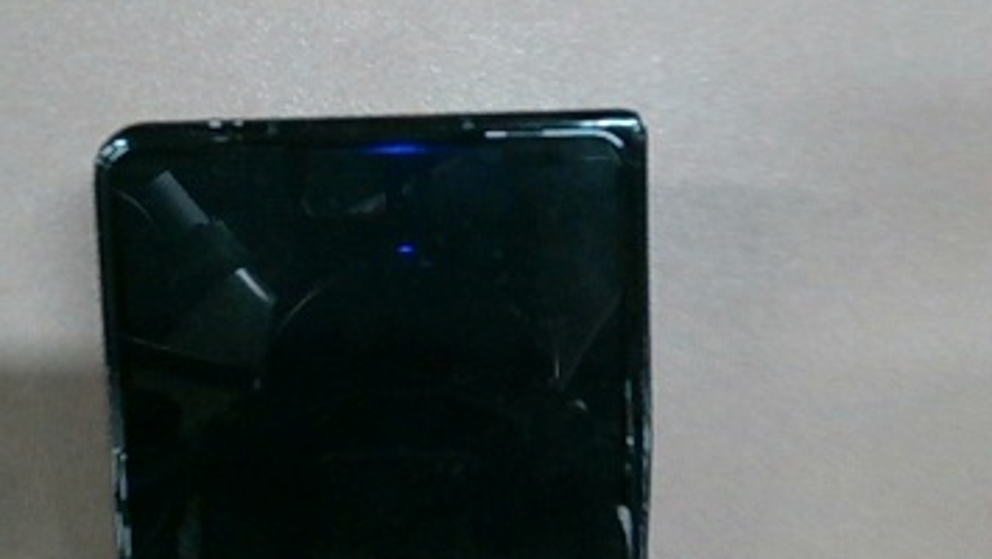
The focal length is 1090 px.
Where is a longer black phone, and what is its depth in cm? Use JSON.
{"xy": [375, 320], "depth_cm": 13.9}
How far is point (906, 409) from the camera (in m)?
0.191
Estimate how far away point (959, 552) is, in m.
0.191
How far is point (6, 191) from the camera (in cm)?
17.0
